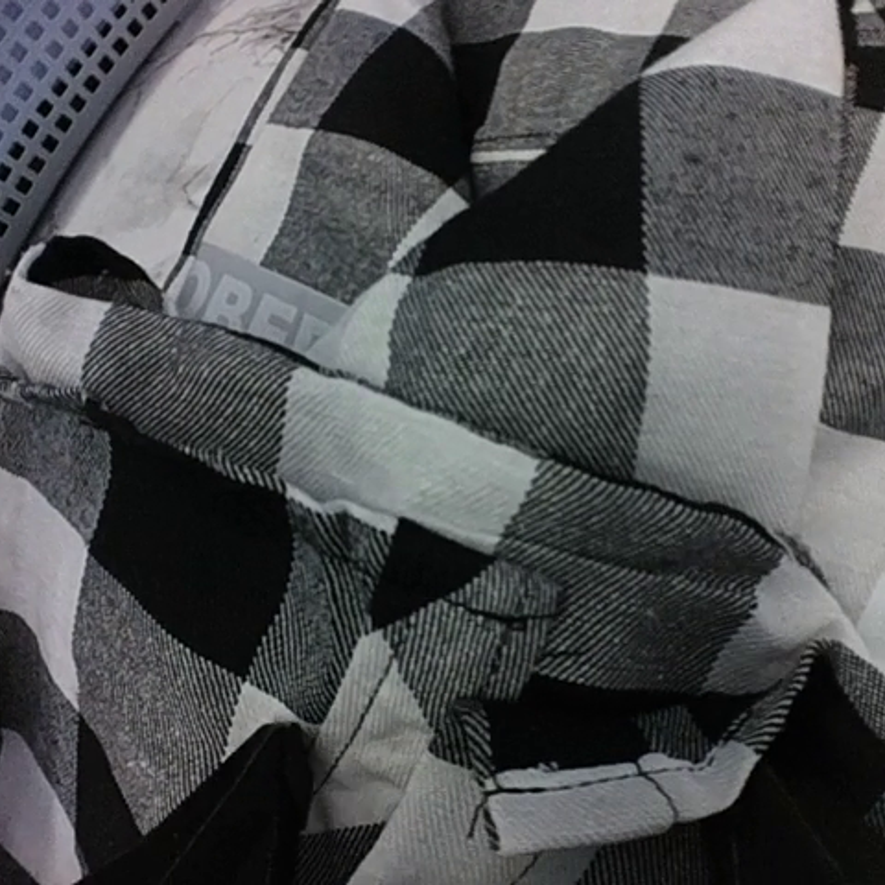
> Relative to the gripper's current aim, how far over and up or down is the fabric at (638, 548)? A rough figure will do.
Right by 0.02 m, then up by 0.04 m.
